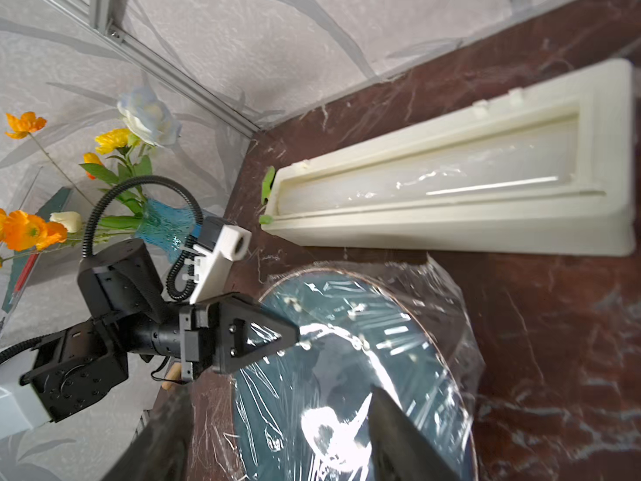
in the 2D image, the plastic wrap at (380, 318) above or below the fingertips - above
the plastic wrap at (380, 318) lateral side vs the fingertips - right
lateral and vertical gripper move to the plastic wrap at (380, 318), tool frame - right 7.6 centimetres, down 6.5 centimetres
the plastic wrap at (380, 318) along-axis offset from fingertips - 10.7 centimetres
